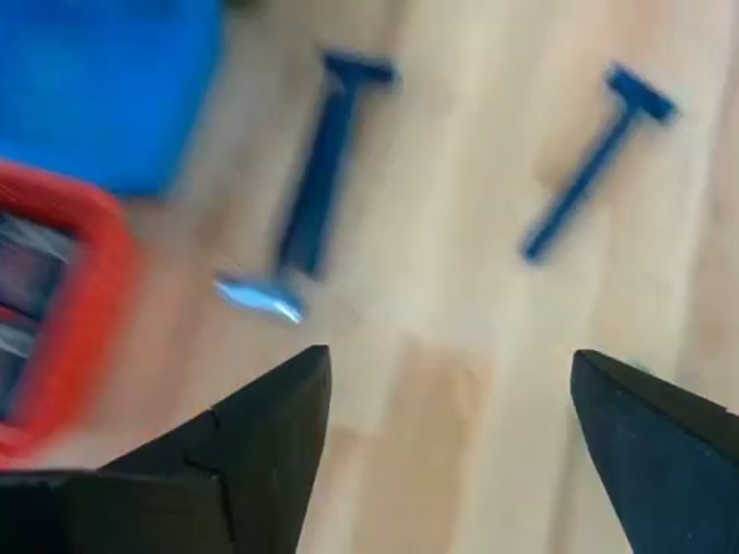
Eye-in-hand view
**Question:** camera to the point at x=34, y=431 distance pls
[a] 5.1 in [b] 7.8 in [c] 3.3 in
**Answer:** [b] 7.8 in

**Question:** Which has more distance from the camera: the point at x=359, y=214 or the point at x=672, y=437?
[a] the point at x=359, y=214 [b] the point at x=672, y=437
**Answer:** [a] the point at x=359, y=214

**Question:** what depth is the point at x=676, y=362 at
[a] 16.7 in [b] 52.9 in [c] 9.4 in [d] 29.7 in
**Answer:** [c] 9.4 in

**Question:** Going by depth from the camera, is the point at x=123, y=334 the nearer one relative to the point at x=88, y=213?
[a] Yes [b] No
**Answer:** [b] No

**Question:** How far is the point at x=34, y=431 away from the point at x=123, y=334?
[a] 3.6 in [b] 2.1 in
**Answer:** [b] 2.1 in

